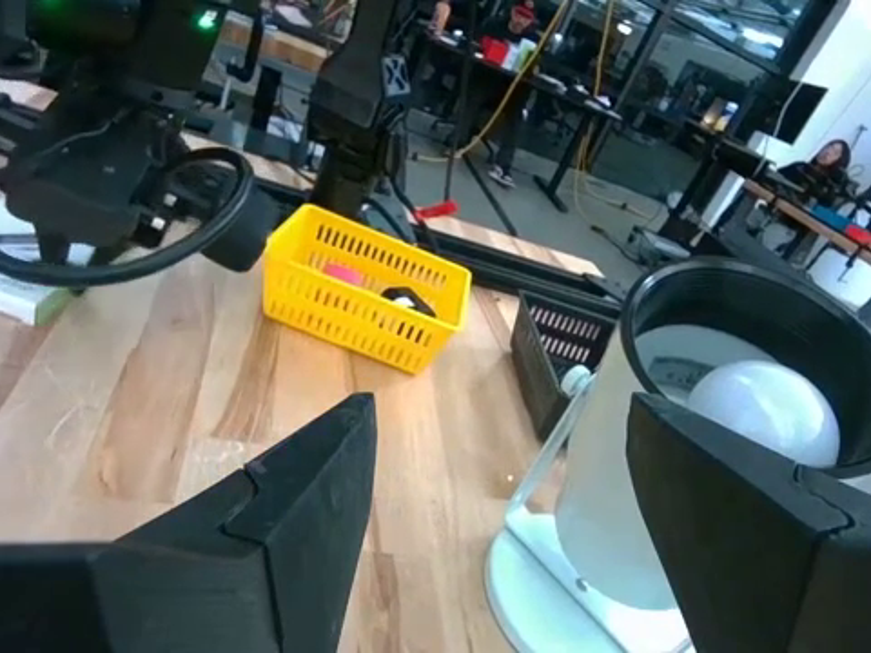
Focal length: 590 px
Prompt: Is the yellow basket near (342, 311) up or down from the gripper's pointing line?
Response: Move down.

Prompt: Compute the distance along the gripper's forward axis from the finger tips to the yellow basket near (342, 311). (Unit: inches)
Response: Estimated 11.8 in.

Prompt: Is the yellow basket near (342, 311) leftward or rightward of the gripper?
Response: Left, no doubt.

